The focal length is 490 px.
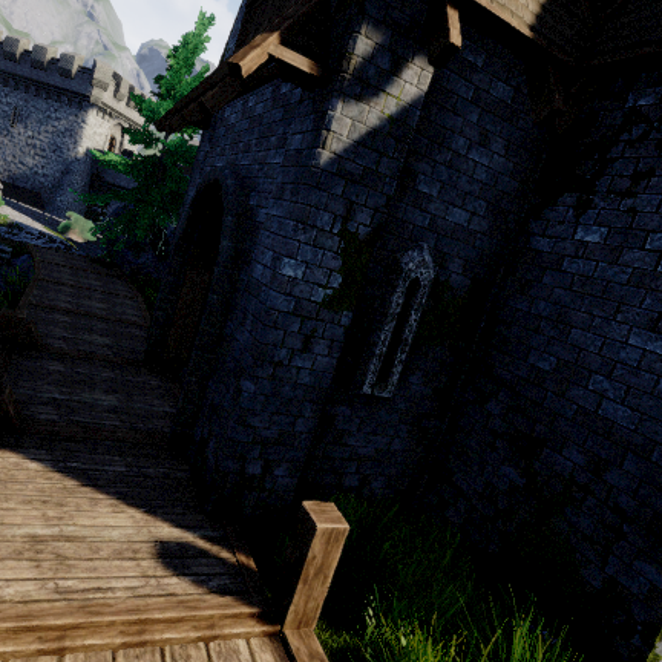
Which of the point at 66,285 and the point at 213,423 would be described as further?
the point at 66,285

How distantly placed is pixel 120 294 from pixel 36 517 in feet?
35.1

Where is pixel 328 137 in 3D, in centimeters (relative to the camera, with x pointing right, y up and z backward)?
(-4, 192, -475)

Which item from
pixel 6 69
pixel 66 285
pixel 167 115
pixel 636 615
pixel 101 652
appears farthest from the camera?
pixel 6 69

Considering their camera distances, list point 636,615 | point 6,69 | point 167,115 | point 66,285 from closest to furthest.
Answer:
1. point 636,615
2. point 167,115
3. point 66,285
4. point 6,69

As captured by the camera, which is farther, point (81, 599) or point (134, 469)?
point (134, 469)

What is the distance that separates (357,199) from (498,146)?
2.11 meters

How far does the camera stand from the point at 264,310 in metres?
5.12

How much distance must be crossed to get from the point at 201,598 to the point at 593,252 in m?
5.21

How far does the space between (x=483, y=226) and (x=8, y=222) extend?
23246mm

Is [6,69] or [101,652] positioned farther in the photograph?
[6,69]

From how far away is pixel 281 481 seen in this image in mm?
5700

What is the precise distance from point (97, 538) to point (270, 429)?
6.40 feet

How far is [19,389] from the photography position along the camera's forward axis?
6718 mm

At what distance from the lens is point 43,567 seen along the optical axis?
13.2ft

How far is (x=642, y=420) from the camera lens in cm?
478

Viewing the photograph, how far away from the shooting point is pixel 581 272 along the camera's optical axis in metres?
5.56

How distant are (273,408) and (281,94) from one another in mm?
4008

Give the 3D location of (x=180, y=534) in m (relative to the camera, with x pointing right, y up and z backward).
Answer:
(-1.55, -2.06, -5.01)

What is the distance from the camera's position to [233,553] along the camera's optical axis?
5.00 metres

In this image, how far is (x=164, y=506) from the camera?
17.5 feet

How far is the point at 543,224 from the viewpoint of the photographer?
610cm

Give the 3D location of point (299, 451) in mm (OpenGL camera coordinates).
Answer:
(-380, -1366, -5689)
